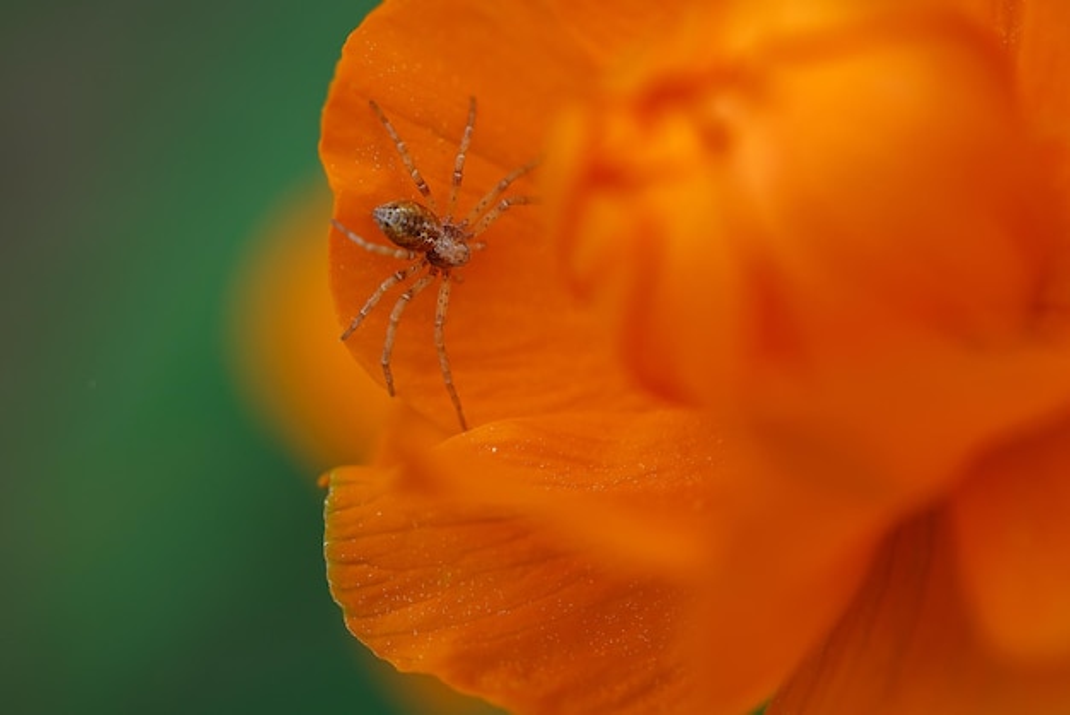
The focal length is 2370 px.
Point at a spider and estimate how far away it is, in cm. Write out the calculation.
Position in the image: (431, 245)
Endpoints: (390, 395), (472, 98)
Span in pixels = √((472 − 390)² + (395 − 98)²) = 308 px
Real span ≈ 1.4 cm
Distance from the camera = focal length × real span ÷ span in pixels = 2370 × 1.4 ÷ 308 = 10.8 cm
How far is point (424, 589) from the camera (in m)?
0.093
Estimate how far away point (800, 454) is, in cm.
7.6
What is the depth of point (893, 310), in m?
0.078
